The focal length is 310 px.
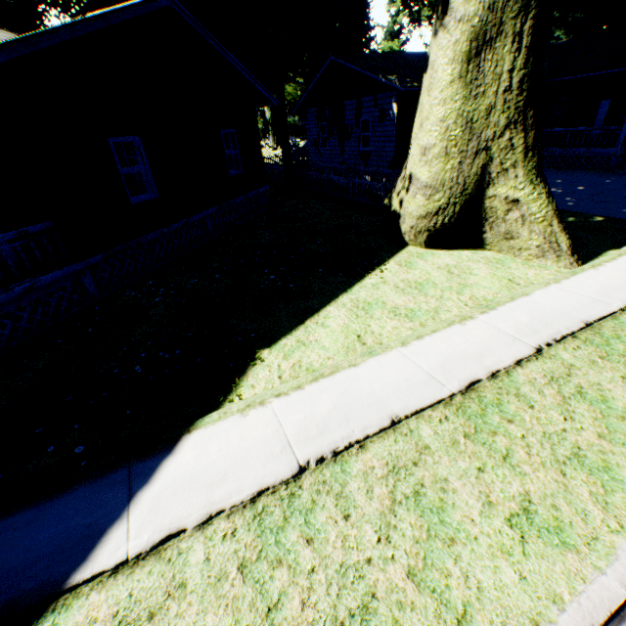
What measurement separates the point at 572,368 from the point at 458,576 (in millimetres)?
3382

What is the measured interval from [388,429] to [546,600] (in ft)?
5.98

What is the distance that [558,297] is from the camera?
604 centimetres

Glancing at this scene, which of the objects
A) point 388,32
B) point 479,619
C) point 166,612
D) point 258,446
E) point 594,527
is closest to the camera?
point 479,619

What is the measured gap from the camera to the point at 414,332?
221 inches

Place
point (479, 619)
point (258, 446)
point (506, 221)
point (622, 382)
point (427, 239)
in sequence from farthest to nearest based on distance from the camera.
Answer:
1. point (427, 239)
2. point (506, 221)
3. point (622, 382)
4. point (258, 446)
5. point (479, 619)

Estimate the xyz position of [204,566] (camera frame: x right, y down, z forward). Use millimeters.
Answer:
(-948, 2225, 2744)

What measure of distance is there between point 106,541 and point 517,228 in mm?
9533

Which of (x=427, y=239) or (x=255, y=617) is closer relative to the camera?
(x=255, y=617)

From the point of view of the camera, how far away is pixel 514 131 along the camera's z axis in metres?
7.30

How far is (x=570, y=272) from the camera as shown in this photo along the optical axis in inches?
271

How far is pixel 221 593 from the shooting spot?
258 cm

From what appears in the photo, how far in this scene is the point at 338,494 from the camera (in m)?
3.18

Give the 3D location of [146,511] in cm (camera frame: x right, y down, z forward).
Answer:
(-171, 203, 321)

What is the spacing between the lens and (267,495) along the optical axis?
3.24 meters

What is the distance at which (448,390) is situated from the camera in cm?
425

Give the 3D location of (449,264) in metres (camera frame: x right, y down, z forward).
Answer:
(3.51, -1.24, 8.05)

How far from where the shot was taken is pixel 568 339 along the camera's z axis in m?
4.93

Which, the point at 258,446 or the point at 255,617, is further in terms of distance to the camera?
the point at 258,446

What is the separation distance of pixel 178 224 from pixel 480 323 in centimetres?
909

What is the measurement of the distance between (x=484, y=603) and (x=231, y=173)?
13.7 metres

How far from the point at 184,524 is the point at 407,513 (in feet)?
7.11

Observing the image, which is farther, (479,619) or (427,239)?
(427,239)
